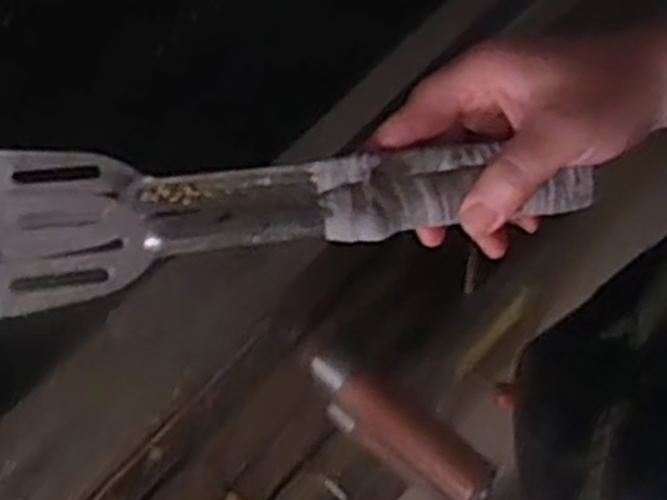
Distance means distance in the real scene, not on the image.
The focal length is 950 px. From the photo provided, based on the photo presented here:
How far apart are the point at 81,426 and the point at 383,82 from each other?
0.26 m

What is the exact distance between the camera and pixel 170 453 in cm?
50.7

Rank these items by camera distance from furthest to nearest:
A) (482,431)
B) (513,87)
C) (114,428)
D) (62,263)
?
(482,431) → (114,428) → (513,87) → (62,263)

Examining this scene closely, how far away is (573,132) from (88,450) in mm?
277

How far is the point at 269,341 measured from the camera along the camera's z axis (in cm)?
52.3

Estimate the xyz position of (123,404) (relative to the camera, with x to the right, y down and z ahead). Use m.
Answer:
(-0.105, 0.078, 0.477)

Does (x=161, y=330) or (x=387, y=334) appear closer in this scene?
(x=161, y=330)

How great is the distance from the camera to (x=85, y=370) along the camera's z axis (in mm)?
471

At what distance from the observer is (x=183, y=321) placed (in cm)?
48.9

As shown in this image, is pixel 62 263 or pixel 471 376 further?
pixel 471 376

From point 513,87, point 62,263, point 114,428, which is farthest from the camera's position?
point 114,428

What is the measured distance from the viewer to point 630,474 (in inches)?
12.68

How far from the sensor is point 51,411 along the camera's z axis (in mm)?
462

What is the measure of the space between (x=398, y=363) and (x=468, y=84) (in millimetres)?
753

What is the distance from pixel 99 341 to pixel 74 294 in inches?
4.94

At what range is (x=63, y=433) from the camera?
0.46 meters

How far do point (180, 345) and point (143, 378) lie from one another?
0.02 meters

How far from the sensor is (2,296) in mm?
349

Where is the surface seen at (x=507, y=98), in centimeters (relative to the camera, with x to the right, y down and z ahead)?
(7.2, -6.3, 39.3)

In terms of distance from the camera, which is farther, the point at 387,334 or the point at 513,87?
the point at 387,334

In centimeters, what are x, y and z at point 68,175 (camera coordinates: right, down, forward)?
(-10.9, -3.1, 39.3)

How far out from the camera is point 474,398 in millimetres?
1122
